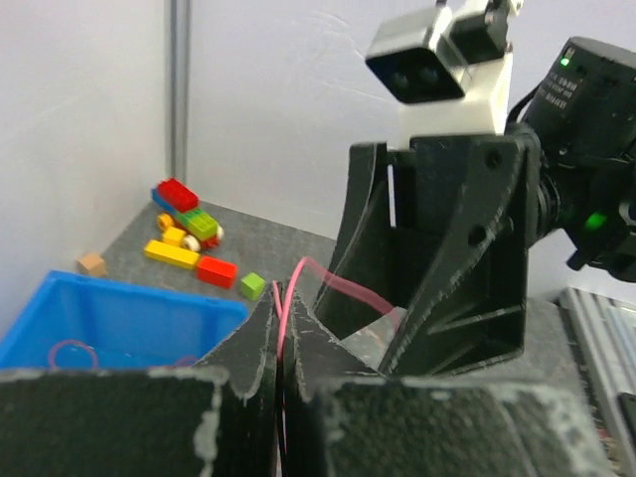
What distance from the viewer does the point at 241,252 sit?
668mm

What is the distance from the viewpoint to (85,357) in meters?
0.467

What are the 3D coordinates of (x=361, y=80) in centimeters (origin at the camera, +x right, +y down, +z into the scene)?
(6.2, -23.0, 63.0)

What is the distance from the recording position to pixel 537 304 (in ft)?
2.397

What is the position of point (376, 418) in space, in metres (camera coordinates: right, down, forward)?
(0.004, 0.013, 0.032)

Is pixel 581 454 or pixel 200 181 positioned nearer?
pixel 581 454

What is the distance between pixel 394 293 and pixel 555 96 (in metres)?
0.138

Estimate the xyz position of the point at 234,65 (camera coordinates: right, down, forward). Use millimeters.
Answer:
(-130, -266, 647)

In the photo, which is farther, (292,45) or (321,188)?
(321,188)

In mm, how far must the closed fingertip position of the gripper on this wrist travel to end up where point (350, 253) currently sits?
84

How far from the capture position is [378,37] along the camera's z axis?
216 mm

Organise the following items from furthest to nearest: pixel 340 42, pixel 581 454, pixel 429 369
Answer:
pixel 340 42 → pixel 429 369 → pixel 581 454

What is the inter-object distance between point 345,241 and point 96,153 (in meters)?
0.435

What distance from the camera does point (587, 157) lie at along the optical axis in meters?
0.239

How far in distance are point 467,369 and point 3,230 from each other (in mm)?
441

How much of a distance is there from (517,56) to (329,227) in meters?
0.384

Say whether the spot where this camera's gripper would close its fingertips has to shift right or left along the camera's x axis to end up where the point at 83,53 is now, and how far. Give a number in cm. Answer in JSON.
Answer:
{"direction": "left", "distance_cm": 24.5}

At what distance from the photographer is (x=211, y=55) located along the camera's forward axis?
643 mm

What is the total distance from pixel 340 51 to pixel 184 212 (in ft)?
1.072

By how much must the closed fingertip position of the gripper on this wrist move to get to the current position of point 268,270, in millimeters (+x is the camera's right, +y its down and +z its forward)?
(-64, 30, 504)

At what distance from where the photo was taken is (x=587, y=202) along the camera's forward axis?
0.257m

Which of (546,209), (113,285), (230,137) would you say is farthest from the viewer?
(230,137)

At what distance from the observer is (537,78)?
0.588 meters

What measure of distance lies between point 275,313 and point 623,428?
653mm

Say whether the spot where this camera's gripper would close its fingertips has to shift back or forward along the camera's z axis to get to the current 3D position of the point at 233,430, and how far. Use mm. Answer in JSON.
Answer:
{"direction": "back", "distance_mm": 108}

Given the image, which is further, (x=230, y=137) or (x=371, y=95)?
(x=230, y=137)

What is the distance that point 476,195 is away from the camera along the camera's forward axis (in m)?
0.187
